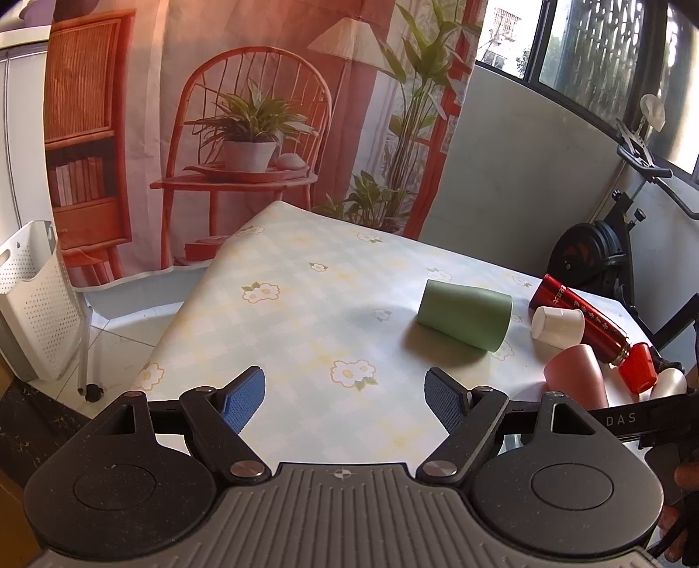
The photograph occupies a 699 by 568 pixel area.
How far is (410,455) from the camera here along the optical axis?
0.793 ft

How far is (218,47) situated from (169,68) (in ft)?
0.38

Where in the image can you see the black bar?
[629, 418]

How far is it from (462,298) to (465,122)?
1.20 m

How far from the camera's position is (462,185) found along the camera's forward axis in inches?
53.80

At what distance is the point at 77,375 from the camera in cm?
65.2

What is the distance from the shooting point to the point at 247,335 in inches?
12.26

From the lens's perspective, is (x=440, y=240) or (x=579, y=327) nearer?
(x=579, y=327)

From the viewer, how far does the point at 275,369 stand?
286 millimetres

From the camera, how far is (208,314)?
1.053ft

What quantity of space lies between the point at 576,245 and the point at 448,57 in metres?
1.00

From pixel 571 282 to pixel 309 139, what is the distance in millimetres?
1229

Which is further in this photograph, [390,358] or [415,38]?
[415,38]

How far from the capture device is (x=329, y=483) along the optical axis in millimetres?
57

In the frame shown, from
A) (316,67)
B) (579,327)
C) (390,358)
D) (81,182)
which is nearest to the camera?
(390,358)

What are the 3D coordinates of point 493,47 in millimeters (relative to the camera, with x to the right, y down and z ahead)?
(696, -1155, 1066)

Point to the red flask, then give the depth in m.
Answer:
[600, 333], 0.388 m

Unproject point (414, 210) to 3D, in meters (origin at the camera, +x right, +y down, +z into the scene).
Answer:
(0.257, -0.311, 1.143)

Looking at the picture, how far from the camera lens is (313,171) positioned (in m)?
0.87
